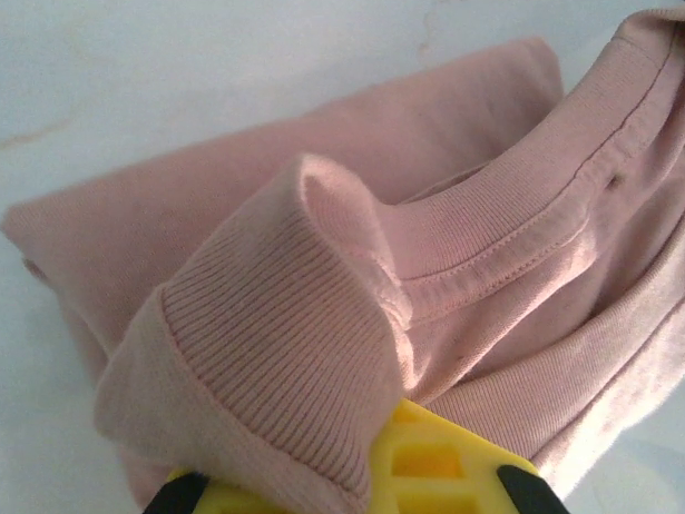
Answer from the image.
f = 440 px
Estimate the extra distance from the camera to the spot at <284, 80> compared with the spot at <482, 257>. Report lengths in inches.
2.5
